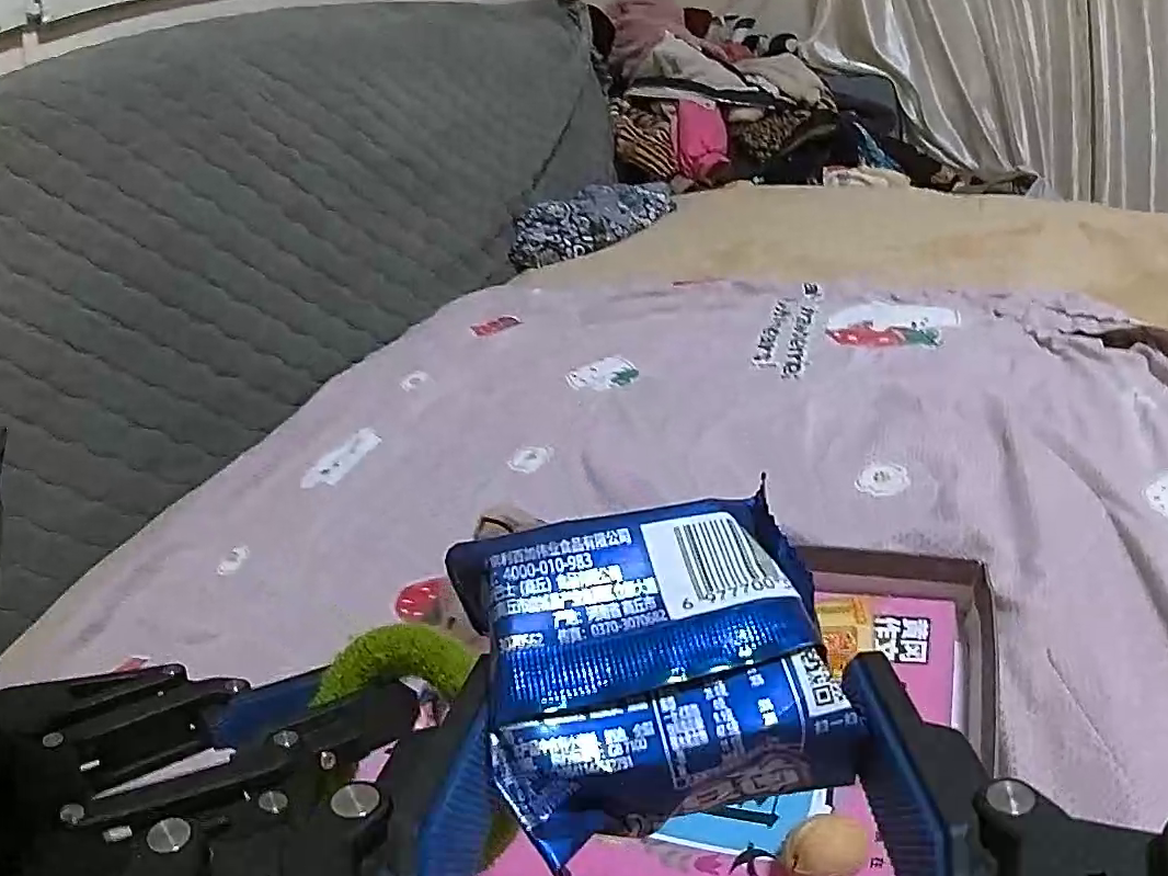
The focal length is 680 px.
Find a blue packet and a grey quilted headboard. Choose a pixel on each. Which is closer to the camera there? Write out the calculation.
Blue packet: pixel (615, 609), depth: about 10.8 cm
Grey quilted headboard: pixel (128, 282), depth: about 54.1 cm
Comparison: 10.8 < 54.1
Closer to the camera: blue packet
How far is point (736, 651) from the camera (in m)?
0.103
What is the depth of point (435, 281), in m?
1.013
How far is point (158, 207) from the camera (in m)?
0.563
